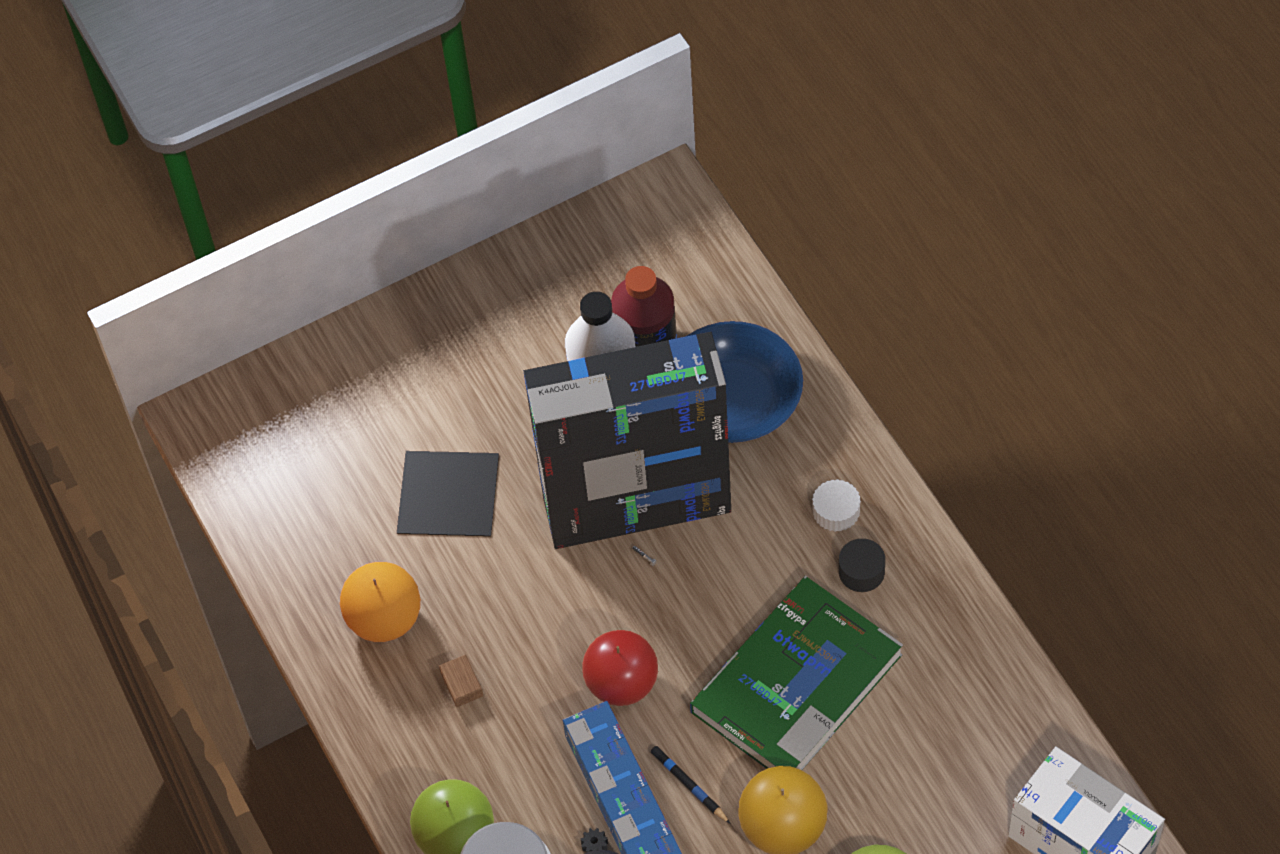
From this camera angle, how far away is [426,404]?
2978 mm

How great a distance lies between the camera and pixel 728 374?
297.4 centimetres

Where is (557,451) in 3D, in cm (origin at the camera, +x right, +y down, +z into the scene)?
(-7.6, 2.2, 273.1)

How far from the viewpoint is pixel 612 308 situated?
9.577 ft

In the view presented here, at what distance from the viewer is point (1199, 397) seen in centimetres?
388.6

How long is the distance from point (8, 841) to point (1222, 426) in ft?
5.326

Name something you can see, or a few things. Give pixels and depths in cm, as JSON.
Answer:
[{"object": "cap", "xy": [836, 505], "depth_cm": 287.3}, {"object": "box", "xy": [631, 439], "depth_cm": 274.0}]

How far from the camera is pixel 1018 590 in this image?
147.82 inches

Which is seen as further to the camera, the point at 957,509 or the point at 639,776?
the point at 957,509

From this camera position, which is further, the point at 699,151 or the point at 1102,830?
the point at 699,151

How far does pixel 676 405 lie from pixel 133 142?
1.695 meters

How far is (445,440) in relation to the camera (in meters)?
2.956

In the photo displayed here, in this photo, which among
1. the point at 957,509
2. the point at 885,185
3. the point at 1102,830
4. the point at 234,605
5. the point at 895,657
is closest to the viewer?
the point at 1102,830

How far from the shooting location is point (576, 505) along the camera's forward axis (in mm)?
2822

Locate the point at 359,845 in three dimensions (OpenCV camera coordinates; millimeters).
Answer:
(-341, 508, 3621)

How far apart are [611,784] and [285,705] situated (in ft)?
3.316

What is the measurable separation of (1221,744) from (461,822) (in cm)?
129.5

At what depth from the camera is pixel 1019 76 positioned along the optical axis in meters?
4.165
